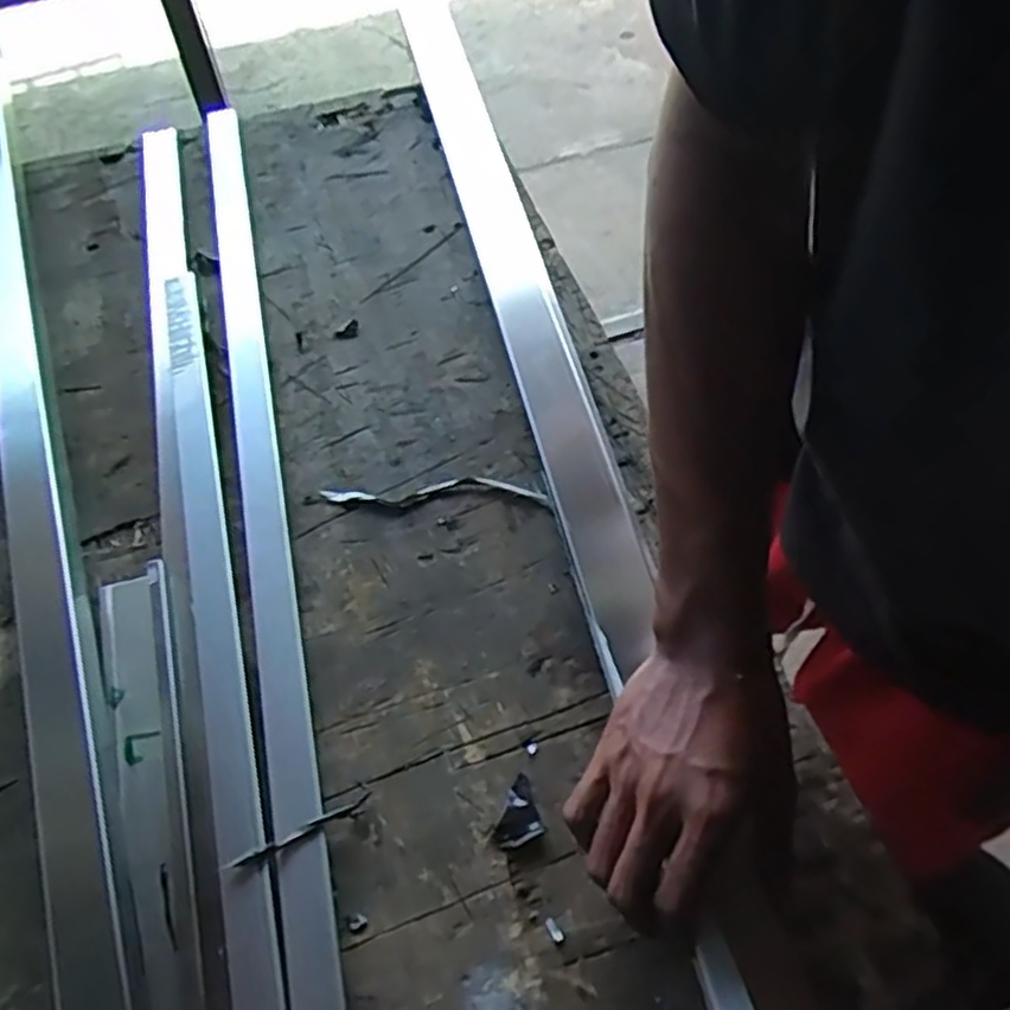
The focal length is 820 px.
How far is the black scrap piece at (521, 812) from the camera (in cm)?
45.2
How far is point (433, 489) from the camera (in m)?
0.560
